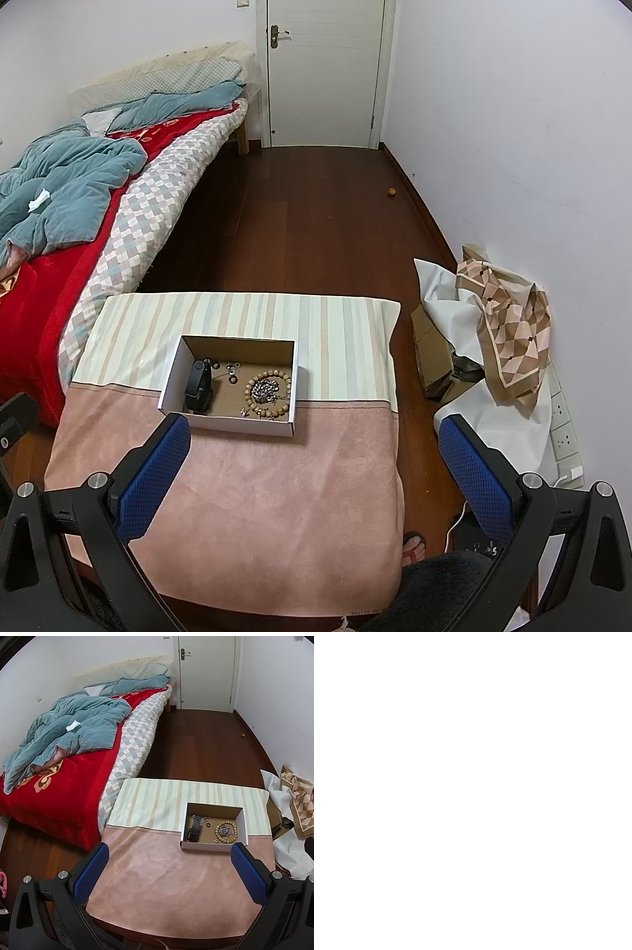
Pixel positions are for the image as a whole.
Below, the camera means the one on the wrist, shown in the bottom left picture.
**Which one is closer to the lens, the bed seen at [71, 758] or the cloth-covered table seen at [168, 877], in this image?**
the cloth-covered table

**i need the depth for the point at [197, 880]
A rough figure will do. Say it as you would aloud.**
thirteen inches

**Give me the direct distance from the shallow white cardboard box seen at [213, 847] to the cloth-covered table seen at [168, 877]. A rough figure will do. Say it as you would aloud.**
six inches

**Between the point at [77, 735] and the black watch seen at [193, 829], which is at greater depth?**
the point at [77, 735]

**depth of the shallow white cardboard box seen at [213, 847]
A rough figure will do. Say it as you would aloud.**
fourteen inches

